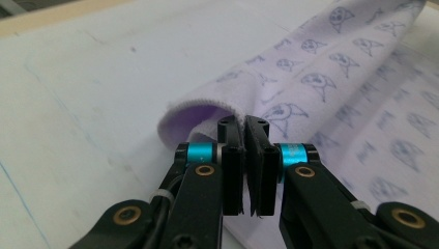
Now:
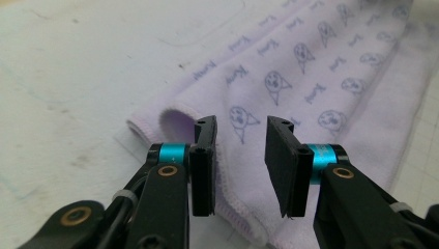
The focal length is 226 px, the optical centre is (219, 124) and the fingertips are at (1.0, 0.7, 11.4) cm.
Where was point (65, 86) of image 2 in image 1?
[126, 133]
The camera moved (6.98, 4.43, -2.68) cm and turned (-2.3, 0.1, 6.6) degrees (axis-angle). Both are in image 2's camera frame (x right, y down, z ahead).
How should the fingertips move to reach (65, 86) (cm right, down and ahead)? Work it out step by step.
Same point in image 1: (126, 133)
Lens distortion: small
Corrected for the turn = (126, 133) rotated by (2.3, -0.1, -6.6) degrees = (127, 135)
Disparity in x = 127 − 65 = 62 px
Pixels from centre = 127 − 219 = -92 px
Depth = (focal length × move right − pixels from centre × move ahead) ÷ disparity = (226 × 6.98 − (-92) × (-2.68)) ÷ 62 = (1577.48 − 246.56) ÷ 62 = 1330.92 ÷ 62 = 21.5 cm
Right of the camera ≈ -14.8 cm
Down from the camera ≈ -3.7 cm
From the fingertips = (right, down, depth) − fingertips = (-14.8, -3.7, 21.5) − (1.0, 0.7, 11.4) = (-15.8, -4.4, 10.1) cm
If I closed now, would that point be between the fingertips? no
